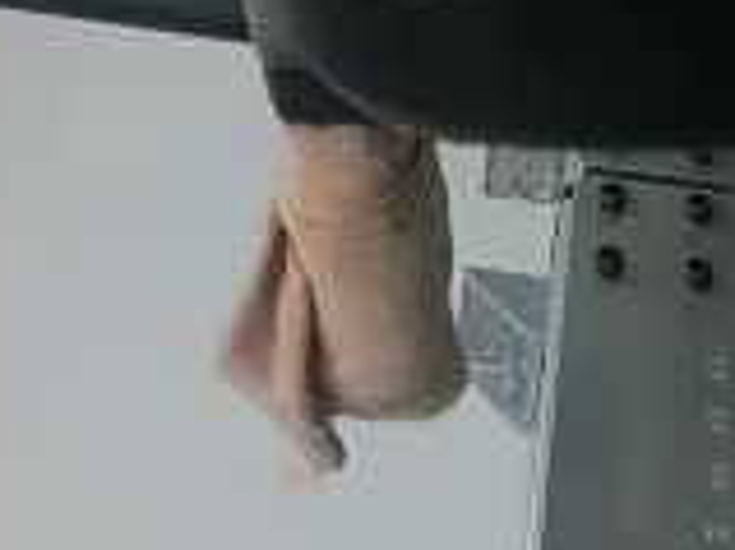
Check: pixel column 99, row 205 nearer than 0.7 metres to camera?
(A) Yes
(B) No
-> (B)
Depth of pixel column 62, row 67 from the viewer?
(A) 1.5 metres
(B) 2.3 metres
(C) 3.3 metres
-> (A)
For this photo, is pixel column 658, row 168 or pixel column 191, row 307 closer to the camera?
(A) pixel column 658, row 168
(B) pixel column 191, row 307
-> (A)
please estimate depth for pixel column 723, row 385
(A) 0.2 metres
(B) 0.4 metres
(C) 0.1 metres
(D) 0.8 metres
-> (B)
Tell me if pixel column 34, row 85 is nearer to the camera than 0.8 metres.
(A) No
(B) Yes
-> (A)
